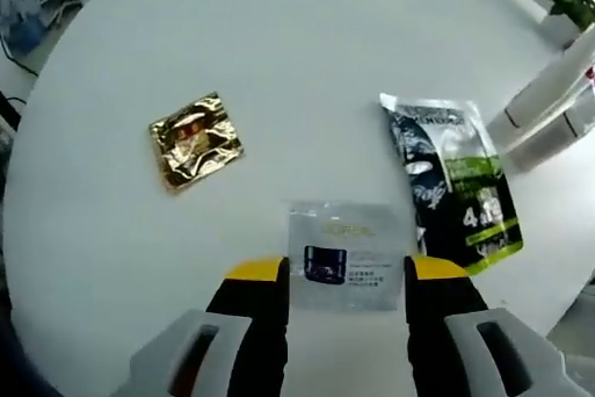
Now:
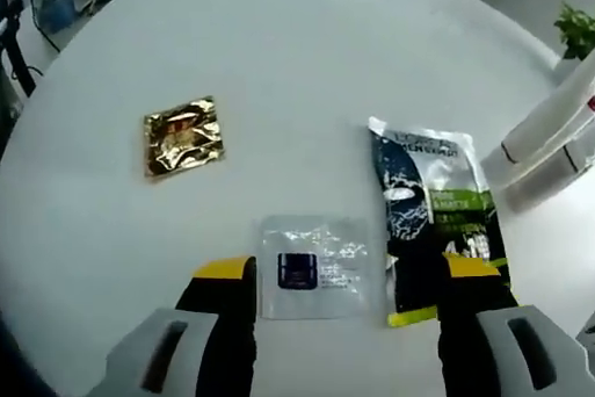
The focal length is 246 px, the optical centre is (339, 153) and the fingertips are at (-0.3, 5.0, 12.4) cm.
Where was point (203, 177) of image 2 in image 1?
[225, 178]
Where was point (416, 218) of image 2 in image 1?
[437, 189]
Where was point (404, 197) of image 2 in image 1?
[423, 170]
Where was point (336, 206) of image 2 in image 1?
[361, 185]
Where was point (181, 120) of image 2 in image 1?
[189, 123]
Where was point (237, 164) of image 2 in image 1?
[257, 159]
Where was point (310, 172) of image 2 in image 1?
[331, 157]
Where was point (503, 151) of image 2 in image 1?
[507, 117]
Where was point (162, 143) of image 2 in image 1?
[176, 151]
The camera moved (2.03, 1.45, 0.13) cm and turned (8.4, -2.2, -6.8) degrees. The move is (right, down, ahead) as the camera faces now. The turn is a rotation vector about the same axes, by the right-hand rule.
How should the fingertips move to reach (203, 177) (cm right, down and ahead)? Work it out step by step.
Match in image 1: (225, 178)
Lens distortion: too large to triangulate
Depth ≈ 14.5 cm
Right of the camera ≈ -9.1 cm
Down from the camera ≈ 1.6 cm
Offset = (right, down, depth) - fingertips = (-9.1, 1.6, 14.5) - (-0.3, 5.0, 12.4) = (-8.8, -3.4, 2.1) cm
Would closing now pinch that exact spot? no
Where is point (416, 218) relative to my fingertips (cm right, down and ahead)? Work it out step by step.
Match in image 1: (437, 189)
Lens distortion: small
With the camera's turn undone = (437, 189) rotated by (-8.4, 2.2, 6.8) degrees = (445, 241)
Disparity in x = 445 - 416 = 29 px
Pixels from centre = 445 - 339 = 106 px
Depth = (focal length · move right - pixels from centre · move ahead) / disparity = (246 · 2.03 - 106 · 0.13) / 29 = (499.38 - 13.78) / 29 = 485.6 / 29 = 16.7 cm
Right of the camera ≈ 5.6 cm
Down from the camera ≈ 4.7 cm
Offset = (right, down, depth) - fingertips = (5.6, 4.7, 16.7) - (-0.3, 5.0, 12.4) = (5.9, -0.3, 4.3) cm
Would closing now pinch that exact spot? no
